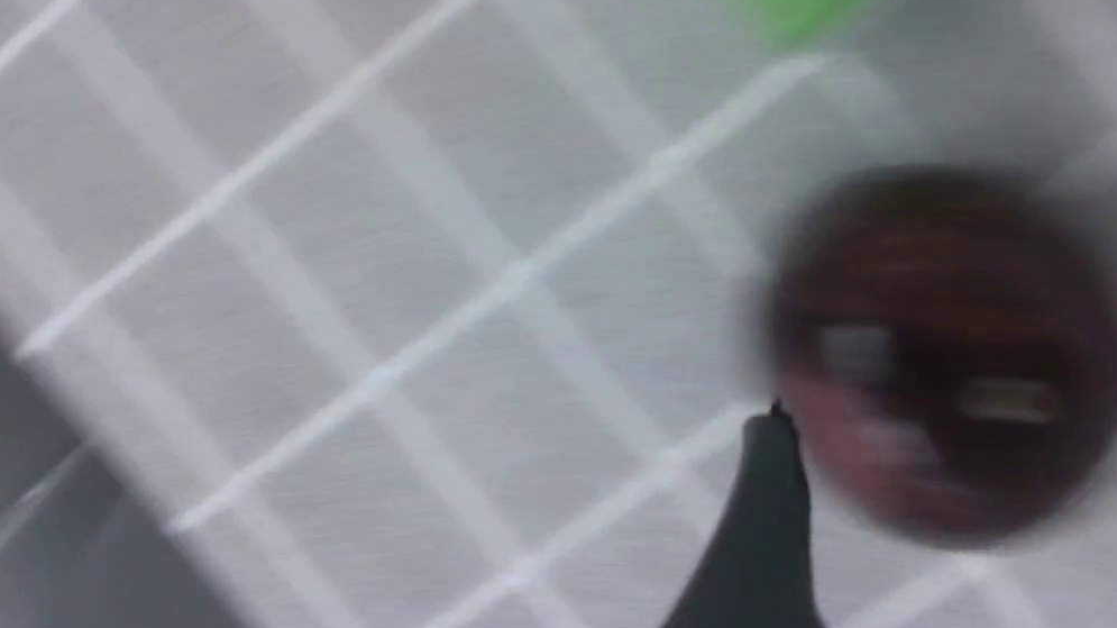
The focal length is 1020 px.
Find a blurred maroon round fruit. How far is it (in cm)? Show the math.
Position in the image: (942, 353)
Endpoints: (798, 242), (1094, 468)
Apparent size = sqrt((1094 - 798)**2 + (468 - 242)**2) = 372 px
True size ~ 5.6 cm
Distance = focal length * true size / apparent size = 1020 * 5.6 / 372 = 15.4 cm
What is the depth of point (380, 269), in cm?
20.5
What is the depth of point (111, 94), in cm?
20.6
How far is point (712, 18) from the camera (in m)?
0.196
